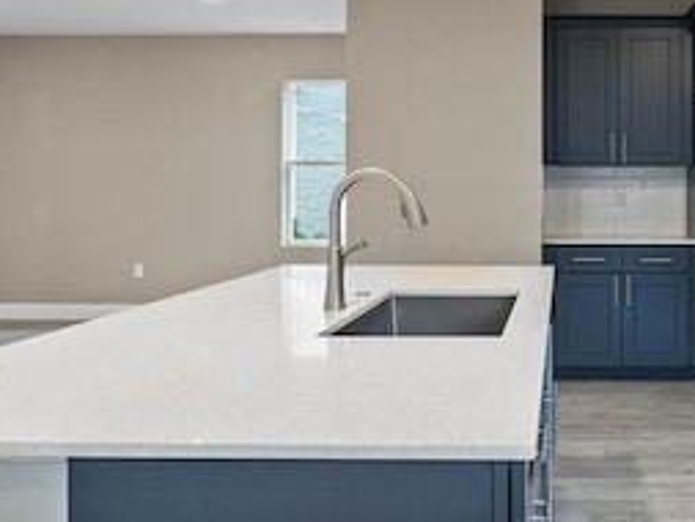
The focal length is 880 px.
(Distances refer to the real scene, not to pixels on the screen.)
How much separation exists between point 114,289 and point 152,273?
14.5 inches

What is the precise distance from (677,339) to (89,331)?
3895 millimetres

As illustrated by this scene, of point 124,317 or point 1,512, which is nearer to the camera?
point 1,512

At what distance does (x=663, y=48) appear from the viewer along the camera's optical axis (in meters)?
5.20

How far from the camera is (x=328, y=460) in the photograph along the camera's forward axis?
1282 millimetres

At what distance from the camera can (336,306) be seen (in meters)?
2.40

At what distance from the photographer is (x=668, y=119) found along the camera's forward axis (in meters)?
5.25

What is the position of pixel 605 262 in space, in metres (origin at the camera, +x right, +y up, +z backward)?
(1.57, -0.02, -5.21)

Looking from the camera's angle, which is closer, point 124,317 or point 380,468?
point 380,468

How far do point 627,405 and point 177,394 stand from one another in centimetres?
370

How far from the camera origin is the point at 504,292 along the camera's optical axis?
2.76m

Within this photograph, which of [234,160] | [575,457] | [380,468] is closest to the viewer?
[380,468]

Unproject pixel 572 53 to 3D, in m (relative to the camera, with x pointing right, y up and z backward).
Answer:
(1.41, 1.30, -5.32)

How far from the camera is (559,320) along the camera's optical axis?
5.34 metres

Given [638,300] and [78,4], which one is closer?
[638,300]

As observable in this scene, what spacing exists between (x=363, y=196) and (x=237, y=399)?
3746 mm

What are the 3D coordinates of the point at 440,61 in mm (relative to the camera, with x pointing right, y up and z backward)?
(526, 1117, -4892)

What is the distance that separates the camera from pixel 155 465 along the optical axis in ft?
4.51

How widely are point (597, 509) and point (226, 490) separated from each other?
226cm

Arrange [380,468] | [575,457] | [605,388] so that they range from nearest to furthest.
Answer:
[380,468], [575,457], [605,388]

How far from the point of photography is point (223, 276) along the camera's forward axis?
835cm

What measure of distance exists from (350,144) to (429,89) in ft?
1.78

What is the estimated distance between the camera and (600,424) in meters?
4.38
